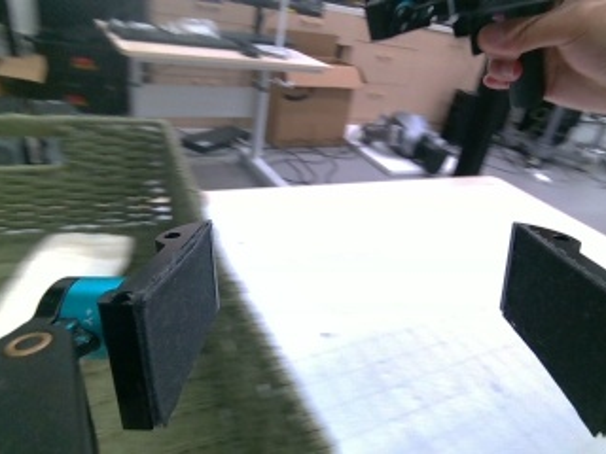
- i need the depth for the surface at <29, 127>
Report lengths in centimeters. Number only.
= 36.0
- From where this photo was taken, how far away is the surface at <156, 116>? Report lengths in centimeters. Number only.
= 187.1
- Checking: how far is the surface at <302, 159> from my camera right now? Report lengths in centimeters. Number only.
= 251.1
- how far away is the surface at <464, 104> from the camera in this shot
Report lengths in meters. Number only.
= 3.035
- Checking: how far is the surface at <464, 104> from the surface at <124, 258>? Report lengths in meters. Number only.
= 3.153
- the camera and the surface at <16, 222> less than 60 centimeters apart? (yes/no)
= yes
